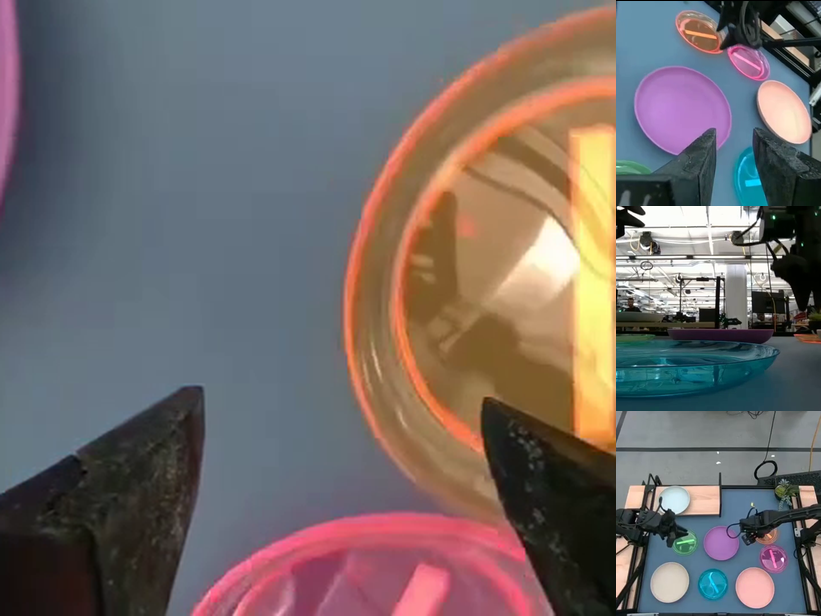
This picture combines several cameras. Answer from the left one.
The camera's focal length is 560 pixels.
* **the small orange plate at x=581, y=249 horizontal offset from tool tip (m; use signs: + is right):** 0.077
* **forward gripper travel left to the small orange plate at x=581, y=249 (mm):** 61
